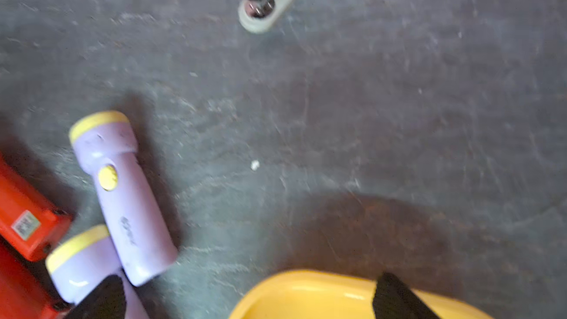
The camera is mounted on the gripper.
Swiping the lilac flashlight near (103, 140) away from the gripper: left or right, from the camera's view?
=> Left
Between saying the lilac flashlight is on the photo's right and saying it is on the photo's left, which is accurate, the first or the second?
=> The second
